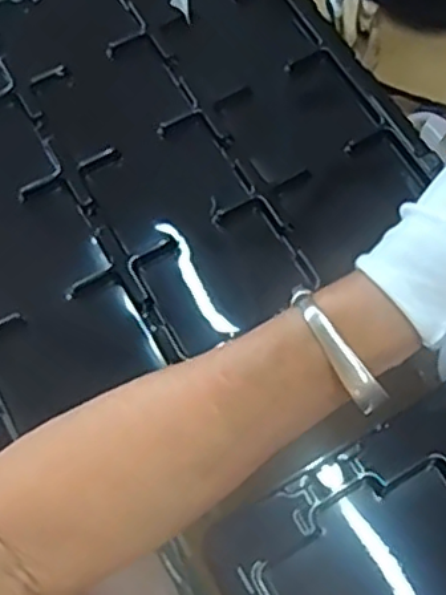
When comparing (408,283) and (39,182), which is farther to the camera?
(39,182)

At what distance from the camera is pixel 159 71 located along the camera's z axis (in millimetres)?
565

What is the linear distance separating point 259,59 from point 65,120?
0.144 metres

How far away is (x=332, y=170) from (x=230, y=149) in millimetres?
72

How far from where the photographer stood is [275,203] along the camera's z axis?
524mm

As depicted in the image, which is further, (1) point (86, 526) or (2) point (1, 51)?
(2) point (1, 51)

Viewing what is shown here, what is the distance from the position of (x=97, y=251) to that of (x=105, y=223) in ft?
0.070

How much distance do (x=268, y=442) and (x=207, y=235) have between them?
0.221 metres

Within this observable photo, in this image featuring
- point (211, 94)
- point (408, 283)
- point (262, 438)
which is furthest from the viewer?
point (211, 94)

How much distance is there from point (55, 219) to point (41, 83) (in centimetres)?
10.7

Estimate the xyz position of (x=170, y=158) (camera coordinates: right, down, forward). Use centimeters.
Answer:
(-3.5, -9.5, 53.8)

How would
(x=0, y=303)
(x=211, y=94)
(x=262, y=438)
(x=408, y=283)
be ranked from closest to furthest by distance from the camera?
(x=408, y=283), (x=262, y=438), (x=0, y=303), (x=211, y=94)

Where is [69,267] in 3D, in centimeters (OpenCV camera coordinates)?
(-9.7, -1.9, 51.2)

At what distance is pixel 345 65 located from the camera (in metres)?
0.553

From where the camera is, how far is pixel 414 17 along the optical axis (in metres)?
0.728

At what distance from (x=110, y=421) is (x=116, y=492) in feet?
0.093

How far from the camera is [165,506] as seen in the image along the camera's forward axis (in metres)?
0.332

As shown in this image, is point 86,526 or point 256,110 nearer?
point 86,526

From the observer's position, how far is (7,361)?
495 mm

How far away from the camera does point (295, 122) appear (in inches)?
21.08

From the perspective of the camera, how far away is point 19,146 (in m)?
0.549

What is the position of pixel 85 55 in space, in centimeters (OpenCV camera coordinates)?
(-9.9, -17.6, 57.5)

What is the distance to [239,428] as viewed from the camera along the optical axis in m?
0.317
